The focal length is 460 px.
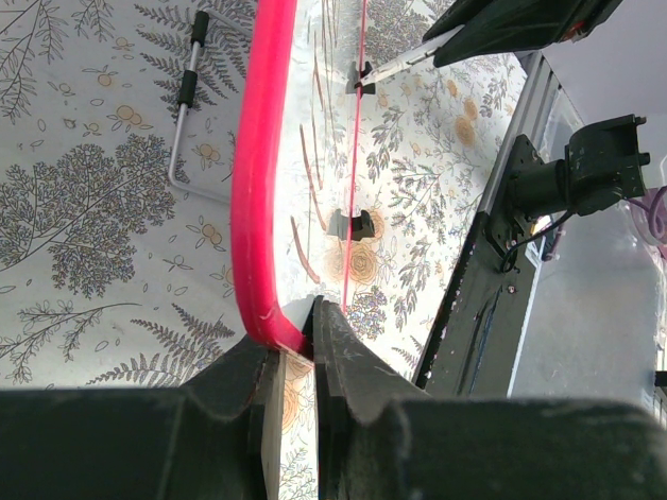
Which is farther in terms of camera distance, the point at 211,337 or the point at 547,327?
the point at 547,327

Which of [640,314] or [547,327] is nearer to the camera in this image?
[547,327]

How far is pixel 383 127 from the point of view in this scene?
0.472 metres

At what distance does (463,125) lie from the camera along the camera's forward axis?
571 mm

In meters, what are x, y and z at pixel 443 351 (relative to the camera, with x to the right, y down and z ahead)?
(0.109, 0.102, 0.459)

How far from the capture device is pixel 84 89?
284 millimetres

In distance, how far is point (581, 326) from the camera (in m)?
0.665

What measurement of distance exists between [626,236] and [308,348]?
0.910 metres

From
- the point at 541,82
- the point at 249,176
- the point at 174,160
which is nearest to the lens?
the point at 249,176

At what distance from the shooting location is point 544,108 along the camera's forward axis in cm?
73.4

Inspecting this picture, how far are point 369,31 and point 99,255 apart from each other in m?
0.371

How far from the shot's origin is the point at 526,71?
73.5 cm

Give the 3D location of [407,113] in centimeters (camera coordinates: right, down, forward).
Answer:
(7.9, -14.9, 50.2)

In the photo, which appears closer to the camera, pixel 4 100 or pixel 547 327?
pixel 4 100

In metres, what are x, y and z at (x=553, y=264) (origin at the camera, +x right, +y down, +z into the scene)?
(0.305, 0.021, 0.647)

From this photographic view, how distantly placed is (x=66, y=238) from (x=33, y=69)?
106mm

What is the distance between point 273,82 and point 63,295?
0.231 meters

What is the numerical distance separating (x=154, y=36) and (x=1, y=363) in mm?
238

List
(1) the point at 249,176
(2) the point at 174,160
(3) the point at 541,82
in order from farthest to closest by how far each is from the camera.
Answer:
(3) the point at 541,82, (2) the point at 174,160, (1) the point at 249,176

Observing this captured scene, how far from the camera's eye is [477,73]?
2.041 feet

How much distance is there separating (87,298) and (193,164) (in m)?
0.118

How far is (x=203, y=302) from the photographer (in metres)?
0.307

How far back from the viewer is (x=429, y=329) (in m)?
0.455
